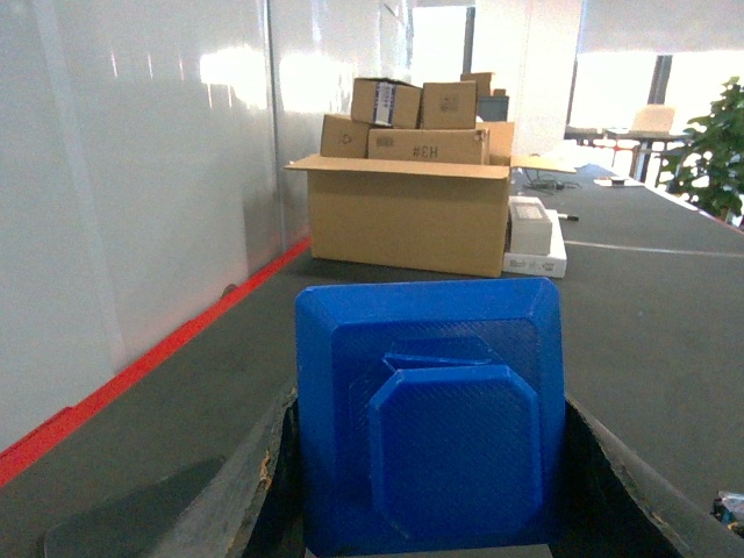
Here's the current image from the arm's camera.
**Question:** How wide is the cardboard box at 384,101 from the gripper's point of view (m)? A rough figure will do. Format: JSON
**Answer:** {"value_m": 0.1}

